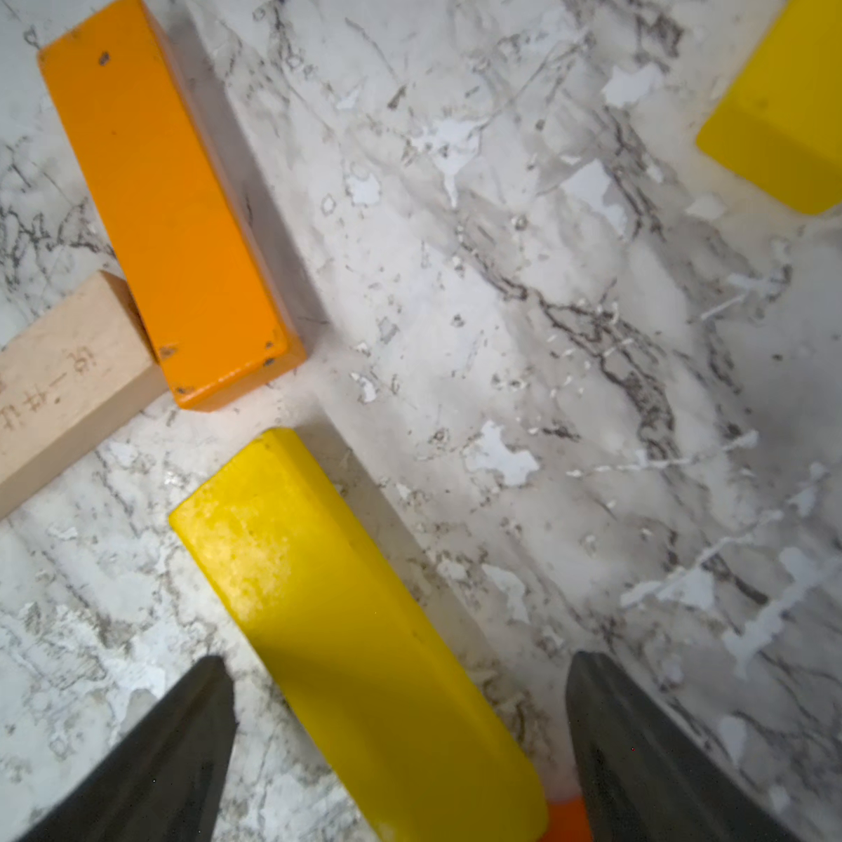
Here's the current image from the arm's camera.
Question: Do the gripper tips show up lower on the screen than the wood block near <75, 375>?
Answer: Yes

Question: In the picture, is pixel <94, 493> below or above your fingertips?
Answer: Above

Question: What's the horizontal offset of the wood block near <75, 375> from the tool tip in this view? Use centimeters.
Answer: Left by 7.1cm

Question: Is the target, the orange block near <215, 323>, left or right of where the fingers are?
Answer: Left

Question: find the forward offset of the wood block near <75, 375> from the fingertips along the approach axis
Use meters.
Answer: 0.034m

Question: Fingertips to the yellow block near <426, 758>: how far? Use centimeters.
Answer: 1.4cm

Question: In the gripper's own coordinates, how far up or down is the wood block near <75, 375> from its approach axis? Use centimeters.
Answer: Up by 4.9cm

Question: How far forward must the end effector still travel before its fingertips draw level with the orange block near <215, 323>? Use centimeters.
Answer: 3.6cm

